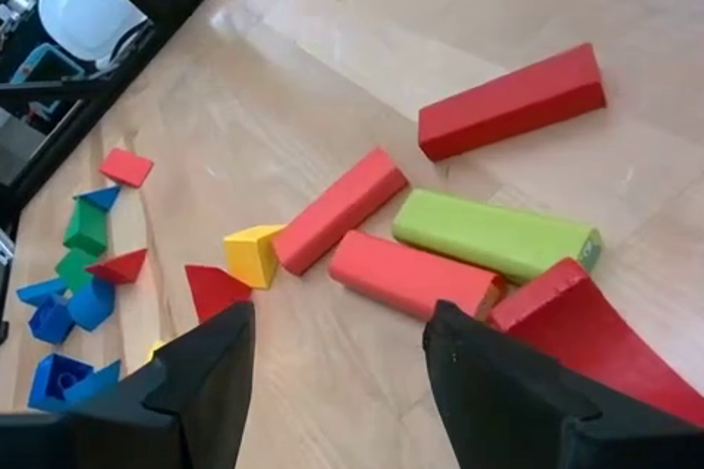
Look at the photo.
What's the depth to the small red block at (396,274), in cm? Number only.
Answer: 19.7
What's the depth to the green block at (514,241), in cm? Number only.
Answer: 17.3
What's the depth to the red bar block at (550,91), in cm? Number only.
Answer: 19.2
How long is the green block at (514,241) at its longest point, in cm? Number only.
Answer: 7.8
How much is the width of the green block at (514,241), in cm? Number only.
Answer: 2.4
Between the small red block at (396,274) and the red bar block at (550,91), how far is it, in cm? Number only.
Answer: 9.8
